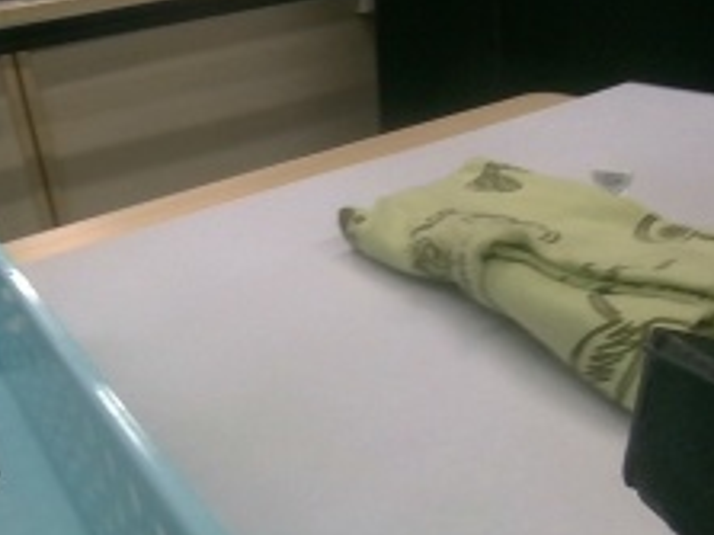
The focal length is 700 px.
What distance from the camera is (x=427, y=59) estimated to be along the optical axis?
1.546 m

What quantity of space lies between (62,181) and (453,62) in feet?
2.904

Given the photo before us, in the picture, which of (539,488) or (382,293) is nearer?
(539,488)

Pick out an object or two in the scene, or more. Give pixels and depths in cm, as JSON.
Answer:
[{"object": "desk", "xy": [65, 11], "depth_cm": 103.9}]

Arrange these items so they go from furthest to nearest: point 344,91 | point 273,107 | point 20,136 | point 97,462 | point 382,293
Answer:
point 344,91 > point 273,107 > point 20,136 > point 382,293 > point 97,462

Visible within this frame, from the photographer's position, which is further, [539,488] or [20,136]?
[20,136]

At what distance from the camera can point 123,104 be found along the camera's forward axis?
151.9 cm

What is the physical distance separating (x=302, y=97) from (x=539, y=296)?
1.639m

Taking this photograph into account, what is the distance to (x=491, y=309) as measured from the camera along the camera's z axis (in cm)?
32.7

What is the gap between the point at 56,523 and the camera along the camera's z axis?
0.723ft

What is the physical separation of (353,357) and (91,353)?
0.127 m

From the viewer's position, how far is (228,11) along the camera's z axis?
4.052 feet

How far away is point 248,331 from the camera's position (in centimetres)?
33.7

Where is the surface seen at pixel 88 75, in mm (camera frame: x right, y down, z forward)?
(-576, -415, 1442)

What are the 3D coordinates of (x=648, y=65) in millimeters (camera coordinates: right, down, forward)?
(481, -338, 1299)

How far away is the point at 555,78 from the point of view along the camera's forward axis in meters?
1.497

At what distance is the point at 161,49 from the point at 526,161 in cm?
122.0

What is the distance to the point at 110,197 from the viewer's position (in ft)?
5.148
